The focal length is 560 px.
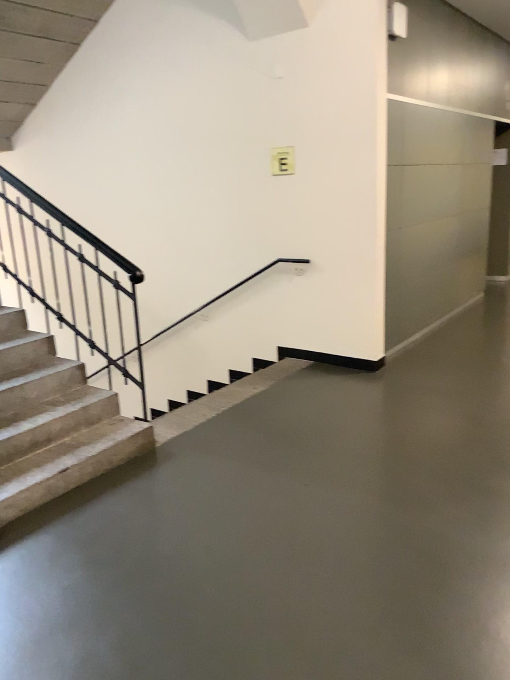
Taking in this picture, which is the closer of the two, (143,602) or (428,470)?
(143,602)

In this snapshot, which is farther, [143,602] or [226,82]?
[226,82]

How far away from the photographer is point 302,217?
4586 mm

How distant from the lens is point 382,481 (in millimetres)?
2875

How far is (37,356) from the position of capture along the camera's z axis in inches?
144

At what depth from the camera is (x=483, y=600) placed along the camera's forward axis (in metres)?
2.03

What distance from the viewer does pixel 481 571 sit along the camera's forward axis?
2.19m

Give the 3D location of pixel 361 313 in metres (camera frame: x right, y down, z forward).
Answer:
(0.86, -0.15, 4.50)

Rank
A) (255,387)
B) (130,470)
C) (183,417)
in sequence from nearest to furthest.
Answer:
(130,470), (183,417), (255,387)

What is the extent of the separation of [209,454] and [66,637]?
4.65ft

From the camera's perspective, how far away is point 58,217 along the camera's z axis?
341 cm

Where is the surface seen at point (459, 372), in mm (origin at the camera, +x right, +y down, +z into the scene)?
(1598, 306, 4383)

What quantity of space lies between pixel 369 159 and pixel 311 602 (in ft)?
10.4

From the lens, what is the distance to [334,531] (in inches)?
97.5

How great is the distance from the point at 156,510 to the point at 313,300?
2.51 meters

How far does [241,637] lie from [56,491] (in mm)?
1360

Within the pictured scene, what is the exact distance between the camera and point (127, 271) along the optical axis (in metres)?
3.25

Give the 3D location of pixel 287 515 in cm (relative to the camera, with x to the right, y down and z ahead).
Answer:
(15, 85, 261)

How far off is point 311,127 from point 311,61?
47 cm

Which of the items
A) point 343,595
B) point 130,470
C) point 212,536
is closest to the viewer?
point 343,595

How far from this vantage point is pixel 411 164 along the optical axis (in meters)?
4.97

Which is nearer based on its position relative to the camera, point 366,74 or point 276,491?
point 276,491

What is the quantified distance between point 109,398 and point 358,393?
5.75 ft
